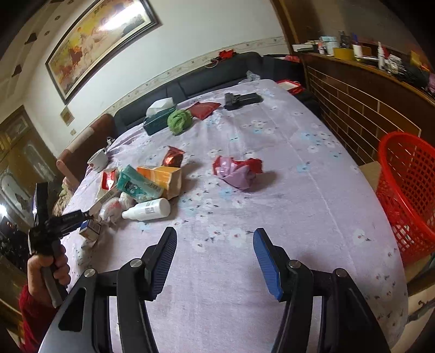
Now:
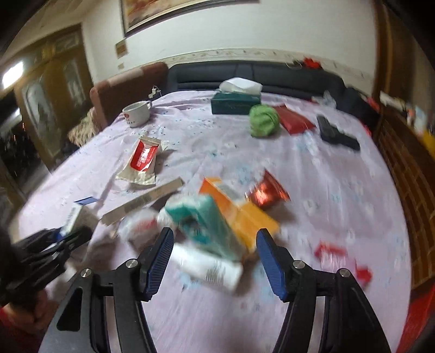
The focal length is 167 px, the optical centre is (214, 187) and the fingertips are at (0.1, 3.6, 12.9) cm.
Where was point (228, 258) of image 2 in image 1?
[155, 197]
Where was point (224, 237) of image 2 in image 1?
[143, 183]
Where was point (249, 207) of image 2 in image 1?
[160, 167]
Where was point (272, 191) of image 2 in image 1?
[174, 153]
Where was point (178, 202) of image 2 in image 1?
[119, 177]
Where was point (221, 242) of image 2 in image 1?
[144, 187]
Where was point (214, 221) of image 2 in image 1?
[135, 176]
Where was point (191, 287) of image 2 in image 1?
[146, 228]
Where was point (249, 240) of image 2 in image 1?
[165, 184]
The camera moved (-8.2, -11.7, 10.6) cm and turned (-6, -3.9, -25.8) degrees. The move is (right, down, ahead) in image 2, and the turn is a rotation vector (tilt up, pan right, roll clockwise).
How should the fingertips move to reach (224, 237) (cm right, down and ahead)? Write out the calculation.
In image 1: (143, 183)
Lens distortion: small
Without the rotation = (143, 183) rotated by (6, 3.9, 25.8) degrees = (167, 138)
Shift in y = 138 - 237 = -99 px
Pixels from centre = 138 - 187 = -49 px
Depth = (focal length * move down - pixels from centre * move ahead) / shift = (167 * (-11.7) - (-49) * 10.6) / (-99) = (-1953.9 - (-519.4)) / (-99) = -1434.5 / (-99) = 14.5 cm
Right of the camera ~ 0.9 cm
Down from the camera ~ 4.5 cm
Offset = (right, down, depth) - fingertips = (0.9, 4.5, 14.5) - (0.1, 3.6, 12.9) = (0.8, 0.9, 1.6) cm
Would closing now pinch that exact spot? maybe
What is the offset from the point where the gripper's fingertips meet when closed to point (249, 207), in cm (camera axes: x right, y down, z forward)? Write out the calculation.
In image 1: (160, 167)
Lens distortion: small
Without the rotation = (160, 167) rotated by (6, 3.9, 25.8) degrees = (189, 131)
Shift in y = 131 - 207 = -76 px
Pixels from centre = 131 - 187 = -56 px
Depth = (focal length * move down - pixels from centre * move ahead) / shift = (167 * (-11.7) - (-56) * 10.6) / (-76) = (-1953.9 - (-593.6)) / (-76) = -1360.3 / (-76) = 17.9 cm
Right of the camera = (x - centre x) * depth / focal length = (249 - 214) * 17.9 / 167 = 3.8 cm
Down from the camera = (y - centre y) * depth / focal length = (207 - 187) * 17.9 / 167 = 2.1 cm
Offset = (right, down, depth) - fingertips = (3.8, 2.1, 17.9) - (0.1, 3.6, 12.9) = (3.7, -1.5, 5.0) cm
Would closing now pinch that exact spot? no
